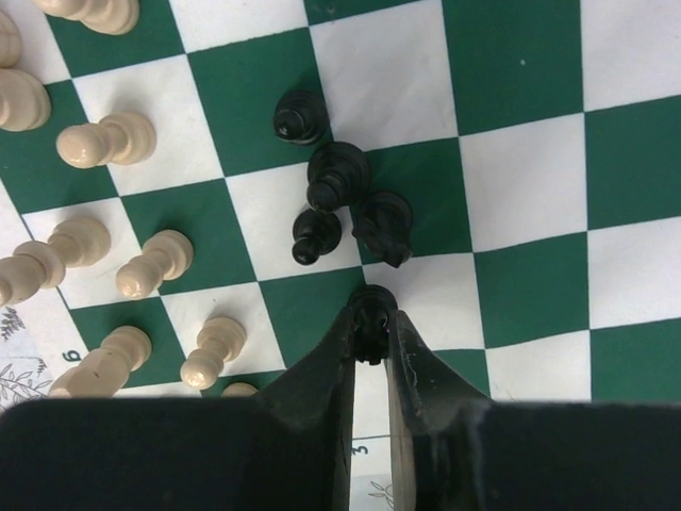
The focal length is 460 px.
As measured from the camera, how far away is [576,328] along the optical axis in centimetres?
15.3

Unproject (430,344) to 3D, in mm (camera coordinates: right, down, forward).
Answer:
(32, 32, 163)

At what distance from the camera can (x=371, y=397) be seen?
0.575ft

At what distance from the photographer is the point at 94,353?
0.525 ft

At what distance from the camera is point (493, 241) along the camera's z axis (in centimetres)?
14.3

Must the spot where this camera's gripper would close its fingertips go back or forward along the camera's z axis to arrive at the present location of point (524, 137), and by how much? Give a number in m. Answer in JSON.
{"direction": "back", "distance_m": 0.018}

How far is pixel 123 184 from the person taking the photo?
0.155m

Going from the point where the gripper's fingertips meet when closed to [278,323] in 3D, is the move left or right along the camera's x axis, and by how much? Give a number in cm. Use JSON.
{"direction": "left", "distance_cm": 3.3}

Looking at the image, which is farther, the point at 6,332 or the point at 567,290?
the point at 6,332

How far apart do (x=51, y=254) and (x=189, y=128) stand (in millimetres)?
55

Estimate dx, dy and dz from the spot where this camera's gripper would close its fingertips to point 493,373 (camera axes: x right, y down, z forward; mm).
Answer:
(45, 23, 15)

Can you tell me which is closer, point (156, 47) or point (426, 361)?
point (426, 361)

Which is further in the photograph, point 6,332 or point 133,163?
point 6,332

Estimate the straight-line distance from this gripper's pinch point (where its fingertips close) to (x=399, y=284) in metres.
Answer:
0.015

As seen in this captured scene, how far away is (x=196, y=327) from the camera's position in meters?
0.173

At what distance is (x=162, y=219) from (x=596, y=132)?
0.139 metres

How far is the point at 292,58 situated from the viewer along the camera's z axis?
13.3 cm

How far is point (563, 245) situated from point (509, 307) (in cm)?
2.7

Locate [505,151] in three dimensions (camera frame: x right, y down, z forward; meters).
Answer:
(0.049, -0.031, 0.132)

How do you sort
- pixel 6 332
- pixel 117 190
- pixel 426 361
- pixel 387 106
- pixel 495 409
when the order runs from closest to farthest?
pixel 495 409 → pixel 426 361 → pixel 387 106 → pixel 117 190 → pixel 6 332

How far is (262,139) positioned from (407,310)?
0.240 ft

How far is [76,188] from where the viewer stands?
15.8cm

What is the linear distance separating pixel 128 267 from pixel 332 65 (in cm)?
8.3

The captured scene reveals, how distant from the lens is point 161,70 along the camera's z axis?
0.457 ft

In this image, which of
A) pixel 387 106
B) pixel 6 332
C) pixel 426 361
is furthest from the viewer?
pixel 6 332

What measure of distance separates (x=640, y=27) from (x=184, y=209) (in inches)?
5.70

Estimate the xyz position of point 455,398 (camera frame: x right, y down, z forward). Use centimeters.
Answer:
(1.9, 2.4, 7.4)
